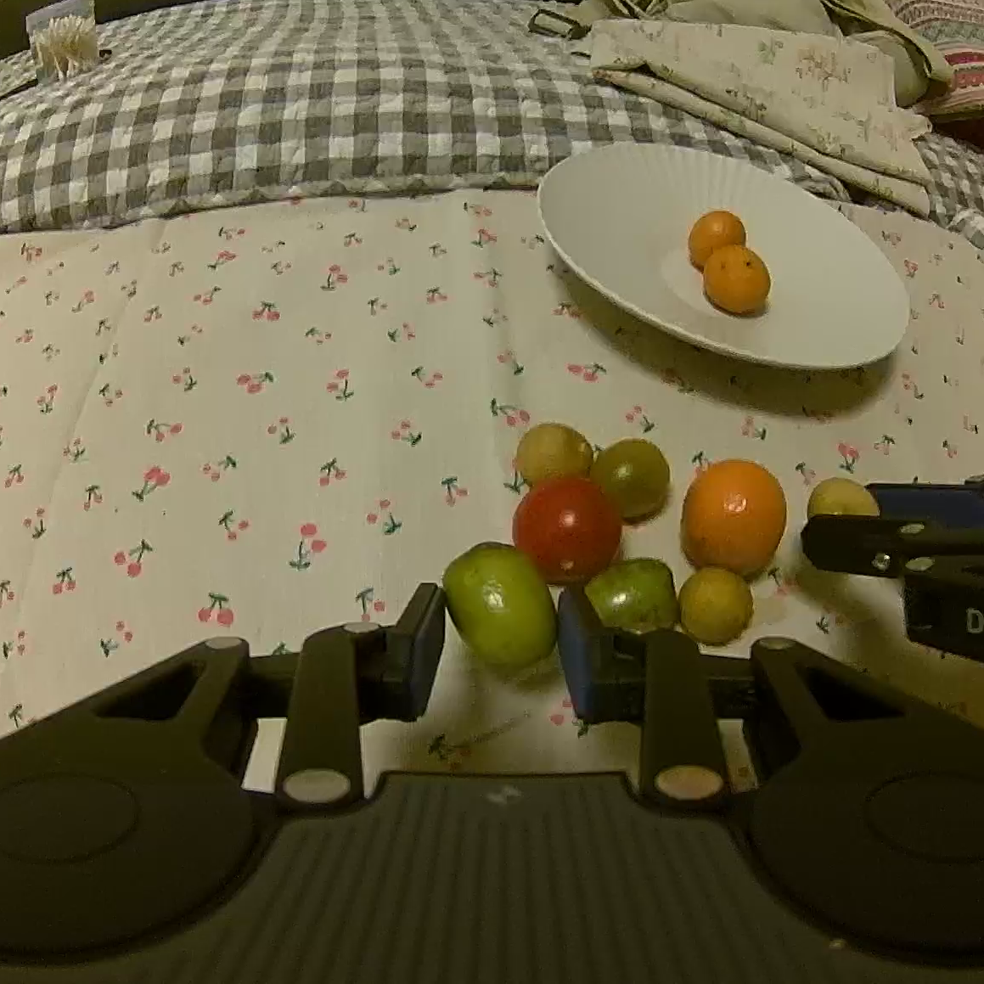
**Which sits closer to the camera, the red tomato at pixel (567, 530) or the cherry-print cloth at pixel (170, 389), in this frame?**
the red tomato

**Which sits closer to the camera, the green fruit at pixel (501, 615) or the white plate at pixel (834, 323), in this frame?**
the green fruit

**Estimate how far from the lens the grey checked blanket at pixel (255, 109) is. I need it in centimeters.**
34.7 centimeters

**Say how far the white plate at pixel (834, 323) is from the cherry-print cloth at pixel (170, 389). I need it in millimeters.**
336 millimeters

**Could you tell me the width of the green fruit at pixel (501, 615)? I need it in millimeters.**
25 millimeters

